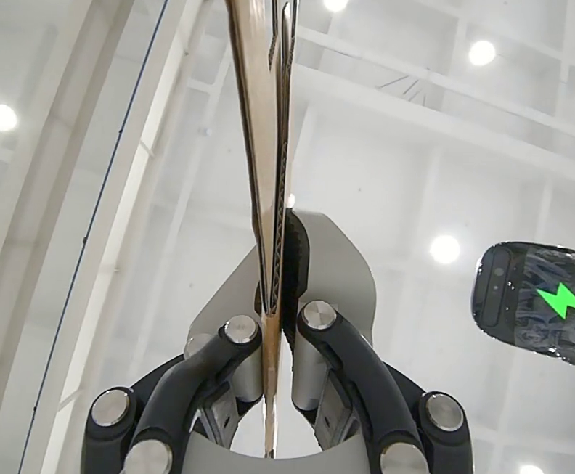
sensor-to-spot at pixel 415,192 distance	307 cm
depth to the spot at pixel 310,151	306 cm
the spot at pixel 531,456 range from camera	313 cm
spatial distance the spot at pixel 549,104 to the spot at pixel 310,151	237 cm
the spot at pixel 411,421 distance from viewpoint	7 cm
the spot at pixel 23,69 distance to camera	271 cm
